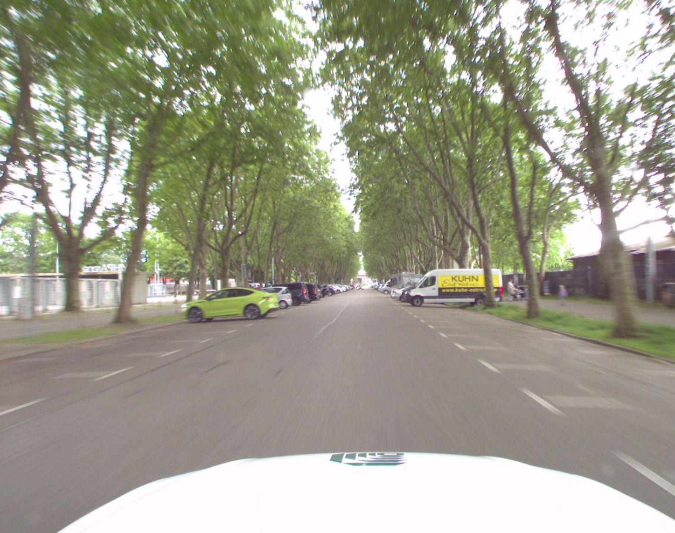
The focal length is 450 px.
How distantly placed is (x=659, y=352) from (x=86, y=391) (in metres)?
11.7

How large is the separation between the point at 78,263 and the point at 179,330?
14620 millimetres

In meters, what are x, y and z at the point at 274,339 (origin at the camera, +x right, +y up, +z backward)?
(-1.75, -2.06, -12.82)

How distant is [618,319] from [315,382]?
32.8ft

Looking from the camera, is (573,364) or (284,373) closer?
(284,373)

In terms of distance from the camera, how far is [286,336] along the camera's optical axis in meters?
13.4

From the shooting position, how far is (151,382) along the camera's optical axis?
7738 millimetres

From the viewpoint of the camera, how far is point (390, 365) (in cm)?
828

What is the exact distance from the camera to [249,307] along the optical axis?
851 inches

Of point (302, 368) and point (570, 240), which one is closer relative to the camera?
point (302, 368)

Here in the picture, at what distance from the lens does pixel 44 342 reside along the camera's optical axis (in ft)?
49.3

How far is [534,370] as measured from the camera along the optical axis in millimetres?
7738

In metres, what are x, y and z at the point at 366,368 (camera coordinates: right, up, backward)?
(0.55, -1.84, -8.17)

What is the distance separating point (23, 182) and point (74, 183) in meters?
2.63

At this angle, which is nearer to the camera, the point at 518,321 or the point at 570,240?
the point at 518,321

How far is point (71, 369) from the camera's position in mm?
9569

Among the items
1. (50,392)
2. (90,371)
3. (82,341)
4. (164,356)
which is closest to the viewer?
(50,392)

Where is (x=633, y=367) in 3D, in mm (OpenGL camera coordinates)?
(5737, -1930, -8384)

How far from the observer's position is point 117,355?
11377mm

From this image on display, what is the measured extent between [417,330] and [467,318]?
672 cm

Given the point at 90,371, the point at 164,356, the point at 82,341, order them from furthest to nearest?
the point at 82,341 > the point at 164,356 > the point at 90,371

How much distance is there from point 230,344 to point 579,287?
93.9ft

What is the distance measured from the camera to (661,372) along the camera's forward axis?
26.0 feet
